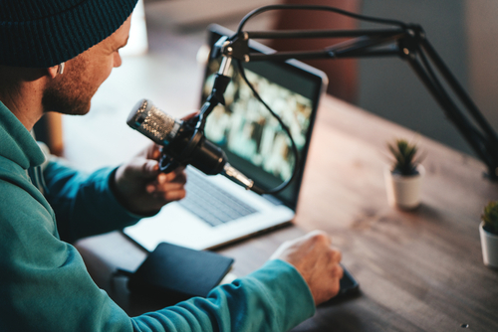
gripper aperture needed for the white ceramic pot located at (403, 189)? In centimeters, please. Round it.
7 centimeters
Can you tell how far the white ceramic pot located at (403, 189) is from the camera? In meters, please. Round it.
1.37 meters
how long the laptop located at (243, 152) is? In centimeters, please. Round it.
41 centimeters
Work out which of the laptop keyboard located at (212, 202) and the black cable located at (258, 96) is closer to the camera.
the black cable
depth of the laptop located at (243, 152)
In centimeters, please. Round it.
149 centimeters
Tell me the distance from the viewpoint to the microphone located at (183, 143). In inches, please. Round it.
43 inches
